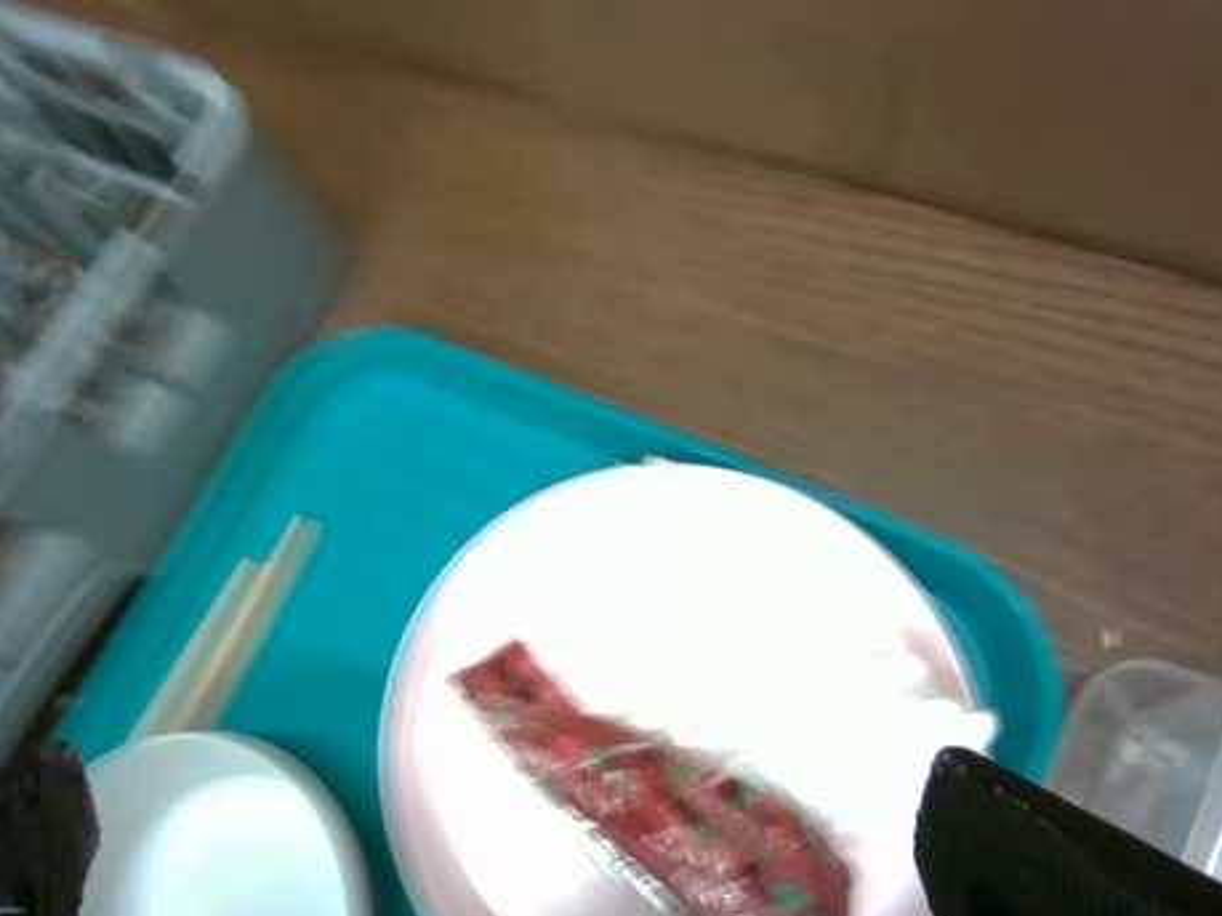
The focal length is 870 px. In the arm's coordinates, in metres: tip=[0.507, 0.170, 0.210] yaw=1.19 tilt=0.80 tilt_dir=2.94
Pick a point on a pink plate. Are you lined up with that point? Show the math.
Pink plate: pixel (712, 608)
Where the gripper would land, going straight down: (606, 797)
Gap right in the picture ≈ 0.037 m
Gap up in the picture ≈ 0.062 m
Picture right, in the arm's axes = (cos(yaw), sin(yaw)) = (cos(1.19), sin(1.19)) = (0.372, 0.928)
Picture up, in the arm's axes = (-sin(yaw), cos(yaw)) = (-0.928, 0.372)
Move = gap right · picture right + gap up · picture up = 0.037 · (0.372, 0.928) + 0.062 · (-0.928, 0.372) = (-0.044, 0.057) m
Goal = tip + move = (0.507, 0.170) + (-0.044, 0.057) = (0.463, 0.227) m
Distance to move = √((-0.044)² + 0.057²) = 0.072 m
Lined up (within 0.02 m)? 0.072 ≥ 0.02, so no
